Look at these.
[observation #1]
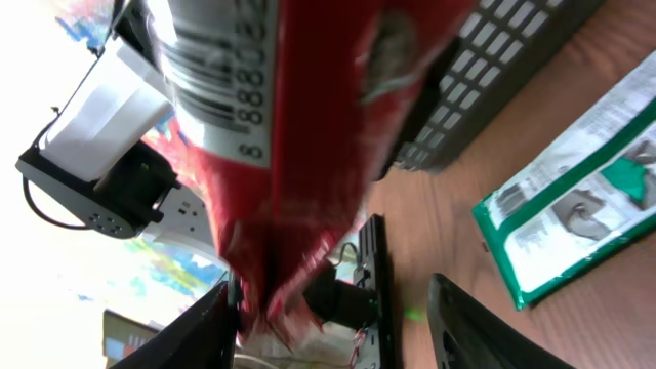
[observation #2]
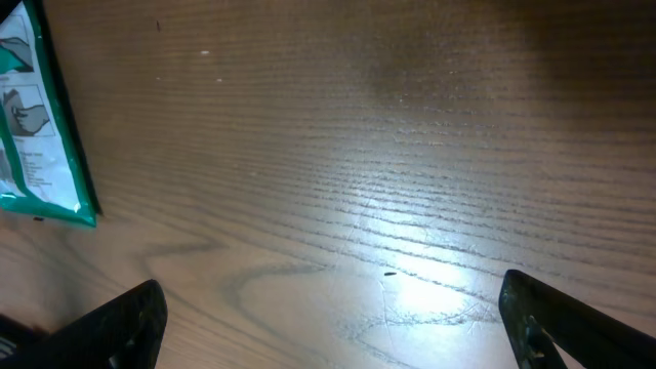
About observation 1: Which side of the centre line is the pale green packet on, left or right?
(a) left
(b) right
(b) right
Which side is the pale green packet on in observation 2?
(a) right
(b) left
(b) left
